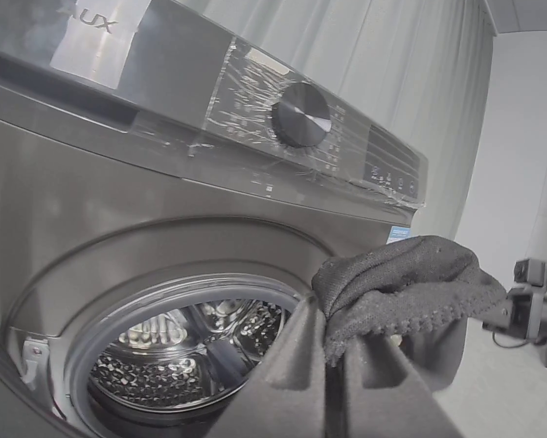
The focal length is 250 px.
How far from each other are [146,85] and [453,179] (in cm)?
217.1

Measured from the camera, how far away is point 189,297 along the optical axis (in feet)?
0.794

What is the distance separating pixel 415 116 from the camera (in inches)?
46.31

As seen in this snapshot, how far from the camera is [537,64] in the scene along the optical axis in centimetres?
132.1

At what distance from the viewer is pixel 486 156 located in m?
1.835

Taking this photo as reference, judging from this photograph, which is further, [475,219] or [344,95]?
[475,219]

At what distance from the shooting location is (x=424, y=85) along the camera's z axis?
1.145 meters

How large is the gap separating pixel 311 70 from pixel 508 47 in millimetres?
2719

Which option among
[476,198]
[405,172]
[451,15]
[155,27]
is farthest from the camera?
[476,198]

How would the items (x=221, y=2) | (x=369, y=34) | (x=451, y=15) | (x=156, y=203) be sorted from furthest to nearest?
(x=451, y=15) → (x=369, y=34) → (x=221, y=2) → (x=156, y=203)

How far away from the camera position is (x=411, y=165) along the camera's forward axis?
348 mm

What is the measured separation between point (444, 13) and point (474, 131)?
115.7cm

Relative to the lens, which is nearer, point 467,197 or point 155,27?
point 155,27

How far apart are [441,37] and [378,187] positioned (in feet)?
5.400

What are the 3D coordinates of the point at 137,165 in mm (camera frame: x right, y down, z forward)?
(-100, -34, 176)

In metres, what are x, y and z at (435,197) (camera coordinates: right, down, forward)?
(1.154, -0.112, 1.591)

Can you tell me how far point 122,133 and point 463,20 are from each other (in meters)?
2.371

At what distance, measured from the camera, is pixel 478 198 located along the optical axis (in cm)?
191.0

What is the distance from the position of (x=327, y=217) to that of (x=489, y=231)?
8.015 feet

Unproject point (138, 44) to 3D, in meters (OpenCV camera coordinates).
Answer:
(-0.100, -0.112, 0.141)

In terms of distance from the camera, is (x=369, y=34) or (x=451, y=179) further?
(x=451, y=179)

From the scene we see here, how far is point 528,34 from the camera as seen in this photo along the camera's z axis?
1312 mm

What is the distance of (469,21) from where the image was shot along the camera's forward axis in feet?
4.156
